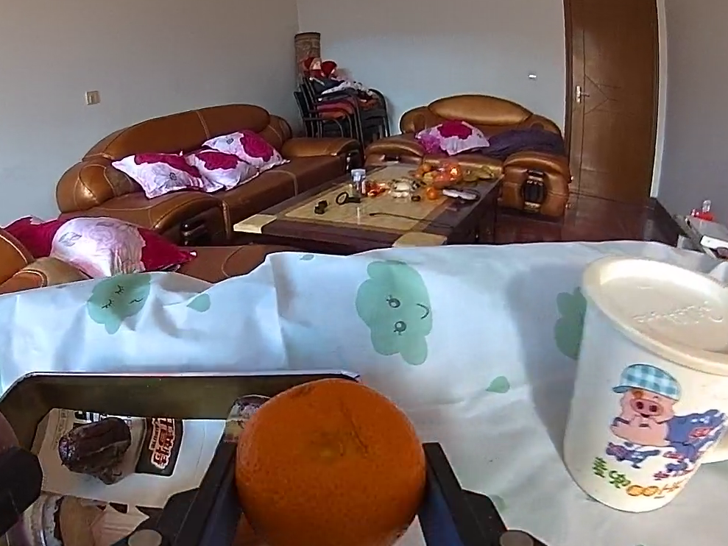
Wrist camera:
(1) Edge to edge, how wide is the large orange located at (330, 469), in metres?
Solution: 0.044
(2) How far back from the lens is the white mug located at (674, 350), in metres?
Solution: 0.123
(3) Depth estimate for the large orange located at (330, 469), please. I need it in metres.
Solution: 0.094
